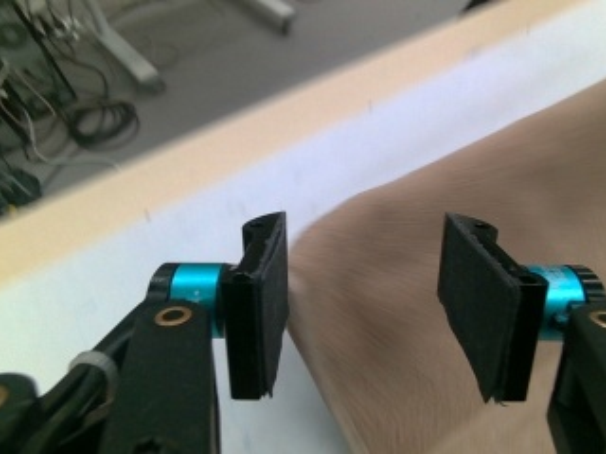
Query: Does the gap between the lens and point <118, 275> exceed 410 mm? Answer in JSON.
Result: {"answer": false}
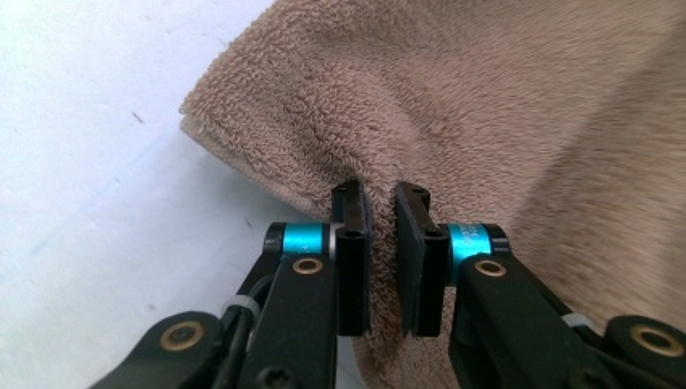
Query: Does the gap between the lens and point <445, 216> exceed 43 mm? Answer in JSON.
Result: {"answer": true}
